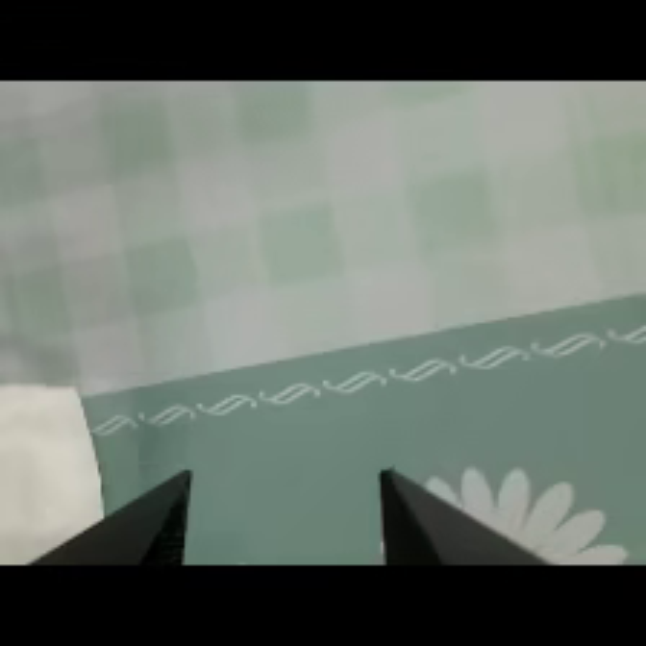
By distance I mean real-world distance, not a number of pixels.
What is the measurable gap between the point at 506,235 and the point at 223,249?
0.488 ft

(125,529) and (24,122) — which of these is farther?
(24,122)

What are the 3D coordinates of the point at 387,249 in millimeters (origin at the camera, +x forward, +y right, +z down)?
(347, 56, -58)

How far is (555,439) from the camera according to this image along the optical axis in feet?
1.08

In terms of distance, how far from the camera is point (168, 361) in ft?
1.22

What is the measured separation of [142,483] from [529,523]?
0.21 meters

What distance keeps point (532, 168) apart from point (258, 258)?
5.79 inches

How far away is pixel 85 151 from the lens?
0.38 metres

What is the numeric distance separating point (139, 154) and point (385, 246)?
15.0 cm

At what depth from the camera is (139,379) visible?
375mm

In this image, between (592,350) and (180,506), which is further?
(592,350)

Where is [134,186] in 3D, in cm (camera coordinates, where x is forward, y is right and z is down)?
(37.7, -8.3, -9.9)

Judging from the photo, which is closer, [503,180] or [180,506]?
[180,506]

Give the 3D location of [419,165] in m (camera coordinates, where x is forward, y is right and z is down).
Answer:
(0.345, 0.073, -0.101)

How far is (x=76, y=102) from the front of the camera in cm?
38.5

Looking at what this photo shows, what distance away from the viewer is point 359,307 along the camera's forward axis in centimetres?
35.0

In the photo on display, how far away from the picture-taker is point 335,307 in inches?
13.87

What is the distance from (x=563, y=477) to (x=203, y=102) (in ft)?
0.91

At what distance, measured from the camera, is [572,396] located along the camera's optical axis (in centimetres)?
32.8

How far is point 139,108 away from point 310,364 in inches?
6.97

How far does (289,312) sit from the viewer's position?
14.06 inches
